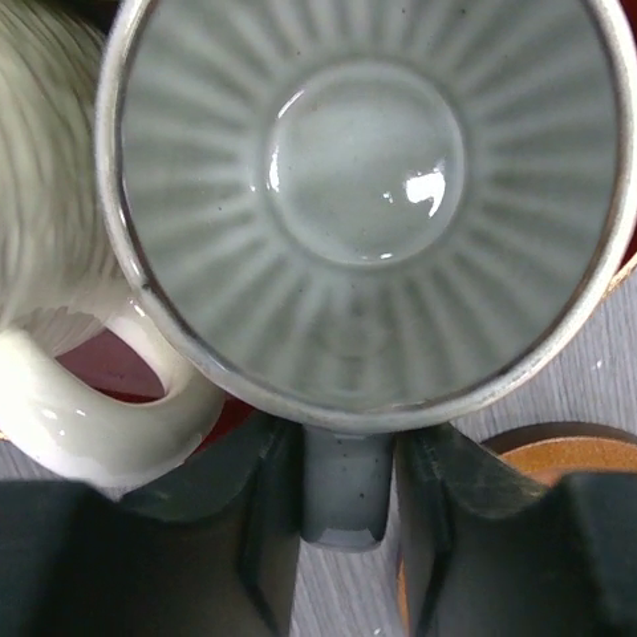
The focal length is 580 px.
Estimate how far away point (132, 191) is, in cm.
10.2
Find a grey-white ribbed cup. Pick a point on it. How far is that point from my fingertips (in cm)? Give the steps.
Where the fingertips would meet: at (349, 391), depth: about 14.9 cm
Grey-white ribbed cup: at (373, 153), depth: about 13.0 cm
Ahead = object depth - fingertip depth = 13.0 - 14.9 = -1.9 cm
Right of the fingertips: about 0.6 cm
Down from the fingertips: about -5.6 cm
Straight-line distance = sqrt(ahead^2 + right^2 + down^2) = sqrt((-1.9)^2 + 0.6^2 + (-5.6)^2) = 5.9 cm
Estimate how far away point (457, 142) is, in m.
0.127
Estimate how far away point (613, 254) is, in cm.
9.3
